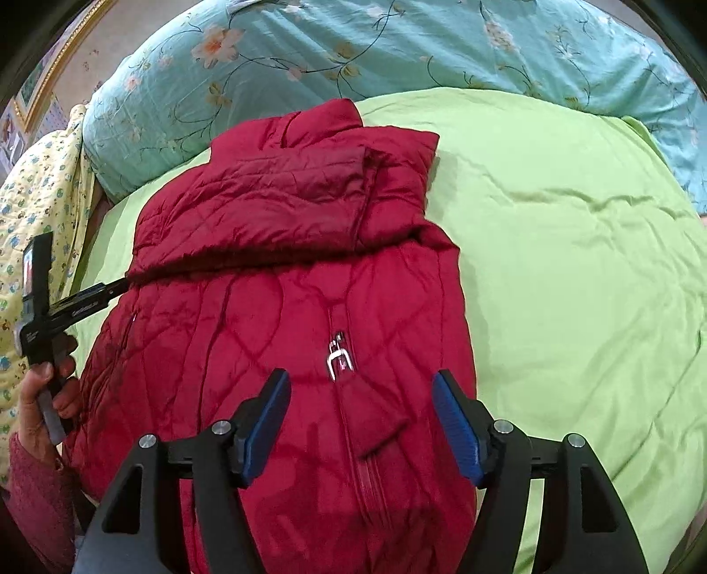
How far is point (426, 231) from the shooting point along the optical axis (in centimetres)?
21.6

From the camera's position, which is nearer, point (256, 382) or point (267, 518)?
point (267, 518)

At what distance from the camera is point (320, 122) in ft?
1.100

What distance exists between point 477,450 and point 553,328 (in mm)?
154

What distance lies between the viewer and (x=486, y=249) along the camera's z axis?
8.86 inches

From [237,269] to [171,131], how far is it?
0.491 metres

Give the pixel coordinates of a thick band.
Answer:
(274,212)

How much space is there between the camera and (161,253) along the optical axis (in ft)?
0.844

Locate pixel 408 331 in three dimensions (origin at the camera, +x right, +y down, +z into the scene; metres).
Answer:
(0.031, 0.018, 0.168)

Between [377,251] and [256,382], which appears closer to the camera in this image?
[256,382]

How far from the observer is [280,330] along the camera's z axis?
21.5 centimetres

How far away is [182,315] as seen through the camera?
0.813ft

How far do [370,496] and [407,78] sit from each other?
58.7 cm

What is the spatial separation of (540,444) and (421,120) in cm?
45.1

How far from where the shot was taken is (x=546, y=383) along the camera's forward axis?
14.9cm

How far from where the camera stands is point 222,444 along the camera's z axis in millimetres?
66

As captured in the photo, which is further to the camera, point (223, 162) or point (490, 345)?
point (223, 162)

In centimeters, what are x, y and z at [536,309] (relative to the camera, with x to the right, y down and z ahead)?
(14.0, 0.6, 18.1)
